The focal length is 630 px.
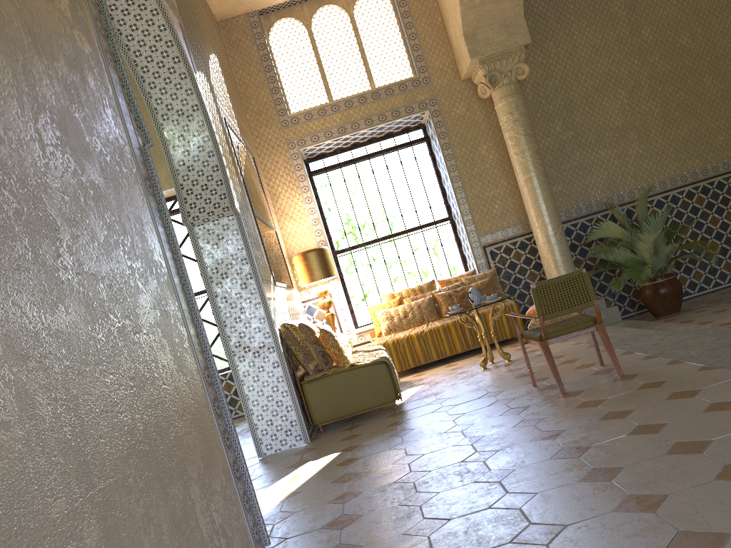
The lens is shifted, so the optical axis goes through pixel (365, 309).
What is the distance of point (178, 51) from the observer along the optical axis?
25.0ft

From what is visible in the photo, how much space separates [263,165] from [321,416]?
21.5ft

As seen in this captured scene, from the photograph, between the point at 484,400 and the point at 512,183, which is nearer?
the point at 484,400

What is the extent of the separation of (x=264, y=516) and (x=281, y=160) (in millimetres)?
9075

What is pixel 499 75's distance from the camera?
12.1 metres

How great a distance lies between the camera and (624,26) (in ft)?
42.9

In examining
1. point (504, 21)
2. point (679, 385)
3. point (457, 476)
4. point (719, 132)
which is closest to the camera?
point (457, 476)

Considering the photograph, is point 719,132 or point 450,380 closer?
point 450,380

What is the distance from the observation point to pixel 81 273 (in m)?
2.97

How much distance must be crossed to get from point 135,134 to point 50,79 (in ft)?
4.09

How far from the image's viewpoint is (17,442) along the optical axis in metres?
2.10

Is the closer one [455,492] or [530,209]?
[455,492]

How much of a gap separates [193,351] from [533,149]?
961 cm

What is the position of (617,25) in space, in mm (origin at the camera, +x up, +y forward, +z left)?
(5883, 13090, -5226)

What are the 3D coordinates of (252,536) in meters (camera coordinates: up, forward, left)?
(-1.59, 4.43, 0.79)

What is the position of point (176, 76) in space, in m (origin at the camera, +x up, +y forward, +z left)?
(2.87, 7.81, 2.33)

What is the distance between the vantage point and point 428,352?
11.8 m

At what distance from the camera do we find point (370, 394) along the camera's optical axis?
27.9 feet

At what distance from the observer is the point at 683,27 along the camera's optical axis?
42.9 ft

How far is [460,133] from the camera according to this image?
13.1 m

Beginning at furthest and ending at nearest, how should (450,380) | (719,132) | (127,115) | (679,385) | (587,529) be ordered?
(719,132) → (450,380) → (679,385) → (127,115) → (587,529)

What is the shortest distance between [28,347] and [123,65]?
10.2 feet

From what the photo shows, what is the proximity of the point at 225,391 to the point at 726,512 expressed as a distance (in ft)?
36.4
